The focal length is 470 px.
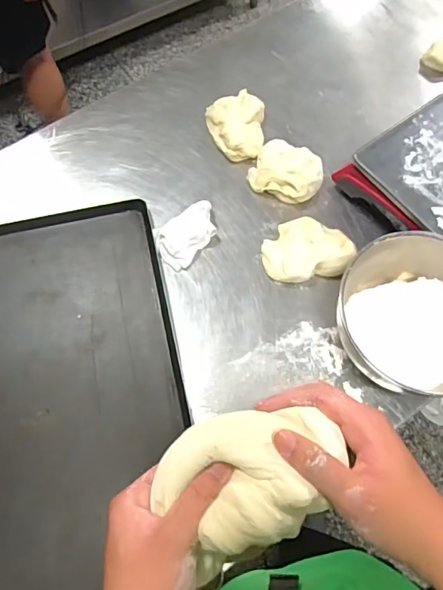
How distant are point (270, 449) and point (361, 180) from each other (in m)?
0.55

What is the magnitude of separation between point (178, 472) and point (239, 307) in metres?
0.44

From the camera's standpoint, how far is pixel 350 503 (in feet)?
0.92

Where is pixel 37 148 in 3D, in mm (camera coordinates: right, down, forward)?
(-327, -260, 830)

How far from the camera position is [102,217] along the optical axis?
0.80 meters

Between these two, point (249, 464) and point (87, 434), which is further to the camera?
point (87, 434)

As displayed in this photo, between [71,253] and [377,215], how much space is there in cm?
51.6

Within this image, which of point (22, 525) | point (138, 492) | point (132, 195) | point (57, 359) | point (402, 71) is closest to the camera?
point (138, 492)

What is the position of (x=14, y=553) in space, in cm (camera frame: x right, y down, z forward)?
(-27.0, 33.7, 60.9)

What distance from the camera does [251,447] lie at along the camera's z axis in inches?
12.24

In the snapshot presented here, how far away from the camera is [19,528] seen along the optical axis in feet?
2.03

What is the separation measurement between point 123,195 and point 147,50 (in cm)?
137.5

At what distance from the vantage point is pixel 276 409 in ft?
1.11

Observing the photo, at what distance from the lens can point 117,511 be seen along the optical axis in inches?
12.52

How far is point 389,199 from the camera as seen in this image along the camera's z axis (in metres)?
0.71

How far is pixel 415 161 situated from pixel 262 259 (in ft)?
0.91

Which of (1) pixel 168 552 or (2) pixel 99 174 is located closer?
(1) pixel 168 552

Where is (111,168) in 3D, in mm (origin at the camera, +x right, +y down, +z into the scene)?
(-195, -226, 831)

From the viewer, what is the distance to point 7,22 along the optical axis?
4.110 feet

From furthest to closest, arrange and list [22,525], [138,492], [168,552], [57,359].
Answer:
[57,359] > [22,525] > [138,492] > [168,552]

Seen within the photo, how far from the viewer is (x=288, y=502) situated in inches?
11.26

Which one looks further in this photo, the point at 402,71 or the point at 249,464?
the point at 402,71

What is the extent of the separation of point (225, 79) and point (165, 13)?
4.042 feet
